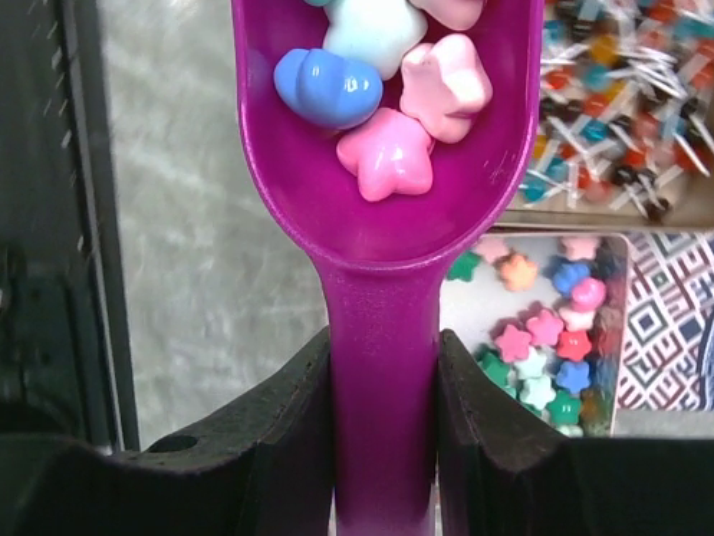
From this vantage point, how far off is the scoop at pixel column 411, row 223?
4.6 inches

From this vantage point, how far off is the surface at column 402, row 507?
4.8 inches

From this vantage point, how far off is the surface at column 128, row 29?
12.1 inches

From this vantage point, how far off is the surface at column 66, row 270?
13.3 inches

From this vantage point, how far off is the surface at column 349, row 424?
4.7 inches

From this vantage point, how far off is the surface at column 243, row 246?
13.5 inches

